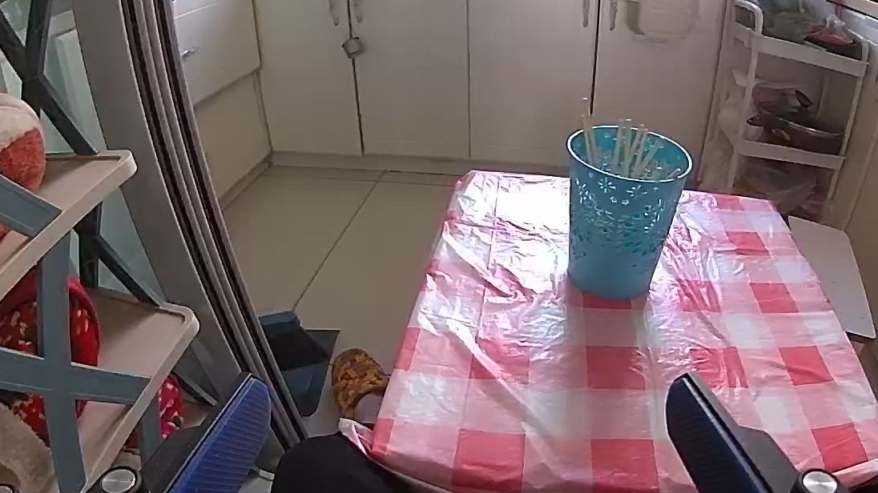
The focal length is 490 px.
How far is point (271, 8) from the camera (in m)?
1.373
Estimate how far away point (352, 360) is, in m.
0.893
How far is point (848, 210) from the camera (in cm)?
104.4
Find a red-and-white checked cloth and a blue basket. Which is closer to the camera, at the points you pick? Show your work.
Red-and-white checked cloth: pixel (524, 399), depth ≈ 41.5 cm
Blue basket: pixel (622, 219), depth ≈ 45.6 cm
Comparison: 41.5 < 45.6
Answer: red-and-white checked cloth
